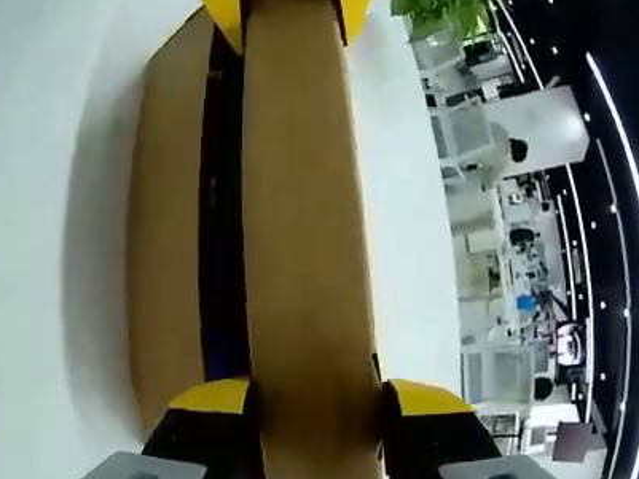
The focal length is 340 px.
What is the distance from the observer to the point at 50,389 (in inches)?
5.32

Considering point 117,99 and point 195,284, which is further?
point 117,99

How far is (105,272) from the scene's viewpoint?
18.3 centimetres

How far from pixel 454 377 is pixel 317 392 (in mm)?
840

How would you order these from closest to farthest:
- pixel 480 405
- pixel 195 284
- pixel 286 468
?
pixel 286 468 → pixel 195 284 → pixel 480 405

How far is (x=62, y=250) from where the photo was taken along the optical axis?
0.160 metres

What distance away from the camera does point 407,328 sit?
54.6 cm

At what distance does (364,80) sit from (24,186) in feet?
1.871

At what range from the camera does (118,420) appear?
0.546ft

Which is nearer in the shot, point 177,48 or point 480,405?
point 177,48

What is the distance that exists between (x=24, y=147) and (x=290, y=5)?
17.7 cm

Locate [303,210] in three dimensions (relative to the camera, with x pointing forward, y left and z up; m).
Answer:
(0.112, 0.005, 0.010)

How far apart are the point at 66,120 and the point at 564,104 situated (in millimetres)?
5554

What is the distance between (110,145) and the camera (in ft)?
0.635

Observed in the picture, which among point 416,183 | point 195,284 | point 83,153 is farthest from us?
point 416,183

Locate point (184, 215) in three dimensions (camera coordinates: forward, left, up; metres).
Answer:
(0.163, 0.069, 0.012)

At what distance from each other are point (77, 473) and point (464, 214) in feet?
10.379

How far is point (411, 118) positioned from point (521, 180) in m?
4.845

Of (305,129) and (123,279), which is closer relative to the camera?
(305,129)

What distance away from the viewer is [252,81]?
0.416 ft

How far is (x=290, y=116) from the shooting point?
0.120 m

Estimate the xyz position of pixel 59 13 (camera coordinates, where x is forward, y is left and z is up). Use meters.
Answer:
(0.149, 0.192, 0.168)

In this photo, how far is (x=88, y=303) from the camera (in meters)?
0.169
